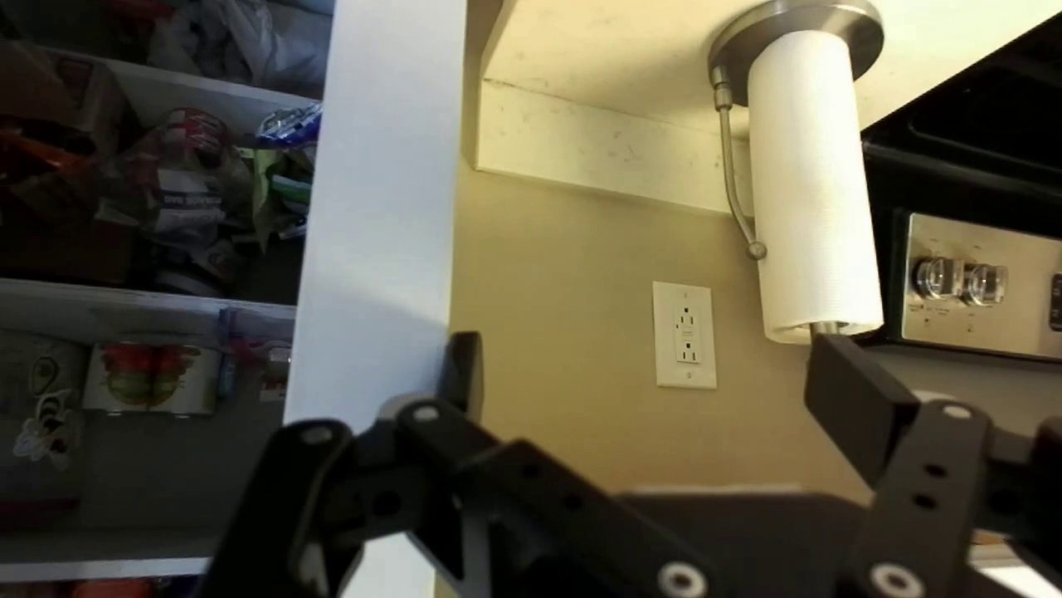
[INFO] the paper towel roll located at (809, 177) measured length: 29.1 cm
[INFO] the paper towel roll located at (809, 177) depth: 57.4 cm
